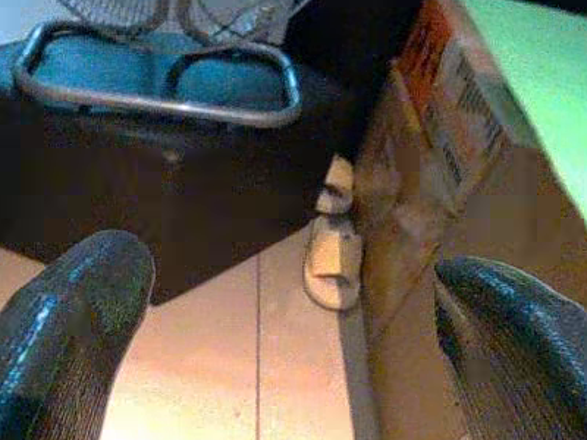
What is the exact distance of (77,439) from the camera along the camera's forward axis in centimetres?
7.1

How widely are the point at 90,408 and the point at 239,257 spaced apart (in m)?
0.899

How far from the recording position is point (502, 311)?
83 mm

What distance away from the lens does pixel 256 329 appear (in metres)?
0.905

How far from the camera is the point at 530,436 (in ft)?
0.245

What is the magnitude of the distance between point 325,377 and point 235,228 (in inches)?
10.14

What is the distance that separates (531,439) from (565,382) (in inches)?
0.40

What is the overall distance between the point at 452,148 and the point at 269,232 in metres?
0.347

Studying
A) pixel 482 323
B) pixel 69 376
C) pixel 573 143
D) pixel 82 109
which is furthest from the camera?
pixel 82 109

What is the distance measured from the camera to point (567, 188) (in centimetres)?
42.3

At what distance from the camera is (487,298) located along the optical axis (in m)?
0.087

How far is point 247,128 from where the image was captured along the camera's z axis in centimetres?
78.7

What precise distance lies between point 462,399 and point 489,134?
2.045 ft

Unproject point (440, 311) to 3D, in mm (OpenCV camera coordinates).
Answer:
(25, 16, 104)

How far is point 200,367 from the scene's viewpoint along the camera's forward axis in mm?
844

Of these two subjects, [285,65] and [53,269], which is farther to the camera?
[285,65]

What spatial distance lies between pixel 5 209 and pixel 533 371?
2.937 ft

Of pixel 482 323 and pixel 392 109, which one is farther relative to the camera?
pixel 392 109

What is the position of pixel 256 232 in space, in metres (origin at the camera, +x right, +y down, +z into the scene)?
(-0.060, 0.022, 0.961)

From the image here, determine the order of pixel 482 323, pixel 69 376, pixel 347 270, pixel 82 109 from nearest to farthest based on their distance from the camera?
1. pixel 69 376
2. pixel 482 323
3. pixel 82 109
4. pixel 347 270

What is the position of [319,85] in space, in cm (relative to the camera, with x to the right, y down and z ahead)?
(3.8, -19.9, 89.5)

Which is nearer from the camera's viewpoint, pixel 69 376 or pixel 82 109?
pixel 69 376

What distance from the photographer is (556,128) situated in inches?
19.08
